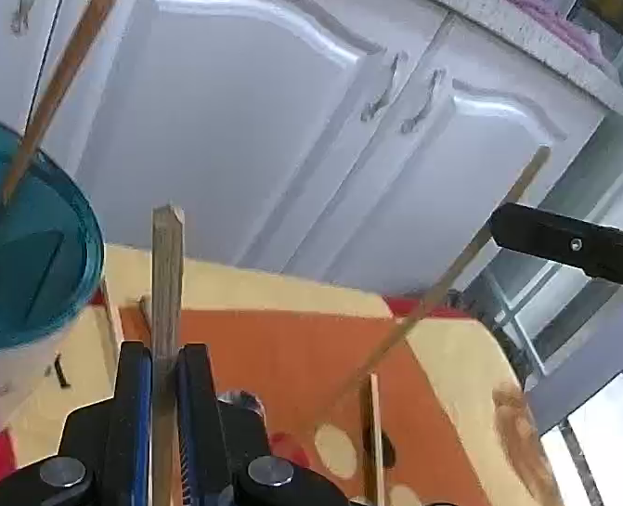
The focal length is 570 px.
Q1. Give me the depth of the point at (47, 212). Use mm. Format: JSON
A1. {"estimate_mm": 248}

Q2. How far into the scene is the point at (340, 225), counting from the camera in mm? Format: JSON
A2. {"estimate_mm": 897}

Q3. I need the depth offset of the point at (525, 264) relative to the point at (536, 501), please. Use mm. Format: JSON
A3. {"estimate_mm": 672}

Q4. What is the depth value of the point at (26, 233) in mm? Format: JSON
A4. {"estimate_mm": 249}

